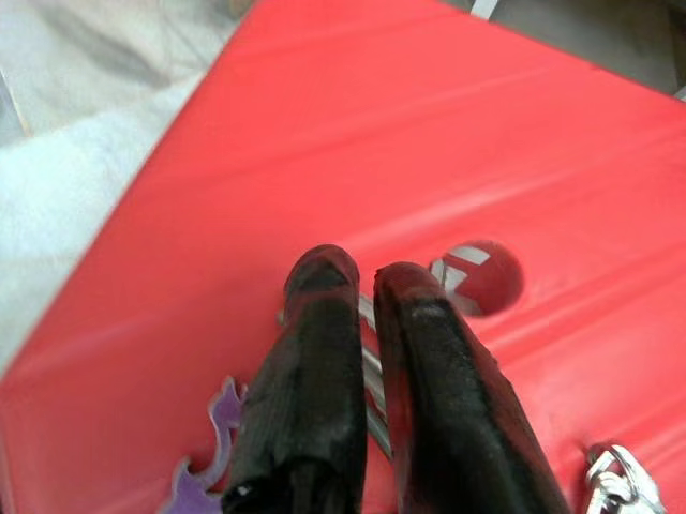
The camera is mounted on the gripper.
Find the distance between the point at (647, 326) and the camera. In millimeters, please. Estimated at 147 millimeters.
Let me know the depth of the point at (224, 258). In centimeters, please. The point at (224, 258) sits about 13.7 centimeters away.
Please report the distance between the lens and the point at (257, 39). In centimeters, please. It's roughly 17.4 centimeters from the lens.
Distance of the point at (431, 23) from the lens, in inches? The depth is 7.4 inches.
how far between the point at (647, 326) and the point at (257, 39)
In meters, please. Roughly 0.180 meters.
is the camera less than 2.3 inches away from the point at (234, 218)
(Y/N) N
